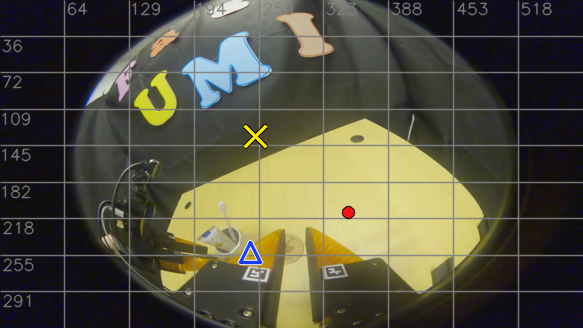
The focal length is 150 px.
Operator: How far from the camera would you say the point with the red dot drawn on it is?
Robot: ~32.8 cm
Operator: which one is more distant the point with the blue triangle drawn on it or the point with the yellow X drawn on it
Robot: the point with the yellow X drawn on it
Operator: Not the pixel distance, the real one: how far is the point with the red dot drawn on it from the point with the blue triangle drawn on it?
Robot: ~28.7 cm
